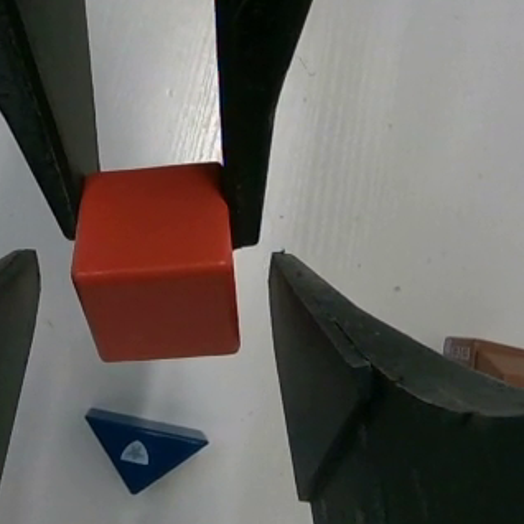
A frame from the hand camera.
How far should the jaws open to grab the red cube @ column 152, row 251? Reply in plain English.

That'd be about 0.030m.

